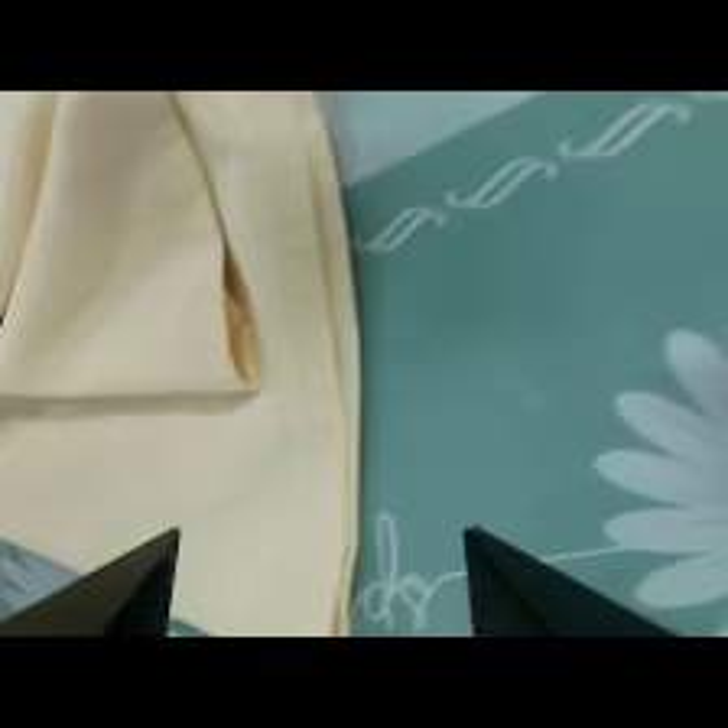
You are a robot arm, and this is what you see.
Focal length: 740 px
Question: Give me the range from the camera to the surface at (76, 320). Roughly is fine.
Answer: 32 centimetres.

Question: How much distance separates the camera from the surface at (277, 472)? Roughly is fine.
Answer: 30 centimetres.

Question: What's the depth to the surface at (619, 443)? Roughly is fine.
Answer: 23 centimetres.

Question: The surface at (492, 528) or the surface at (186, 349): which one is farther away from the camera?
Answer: The surface at (186, 349).

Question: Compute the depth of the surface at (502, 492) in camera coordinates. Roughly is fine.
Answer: 25 centimetres.

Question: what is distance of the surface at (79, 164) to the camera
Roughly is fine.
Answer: 28 centimetres.

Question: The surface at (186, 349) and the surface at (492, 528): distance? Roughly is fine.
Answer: 13 centimetres.

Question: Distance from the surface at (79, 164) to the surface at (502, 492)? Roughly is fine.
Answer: 20 centimetres.

